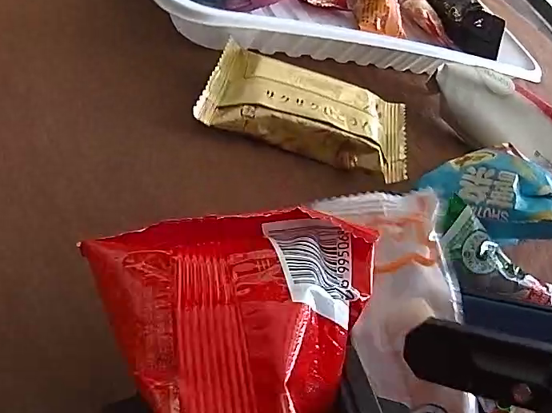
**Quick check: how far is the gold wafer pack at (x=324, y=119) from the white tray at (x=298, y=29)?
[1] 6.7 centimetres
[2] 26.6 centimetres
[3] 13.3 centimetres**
1

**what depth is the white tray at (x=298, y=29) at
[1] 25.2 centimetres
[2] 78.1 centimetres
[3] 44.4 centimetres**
1

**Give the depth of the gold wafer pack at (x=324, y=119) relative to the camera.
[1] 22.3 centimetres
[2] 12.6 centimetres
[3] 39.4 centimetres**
1

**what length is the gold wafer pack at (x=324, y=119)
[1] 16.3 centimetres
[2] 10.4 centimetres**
2

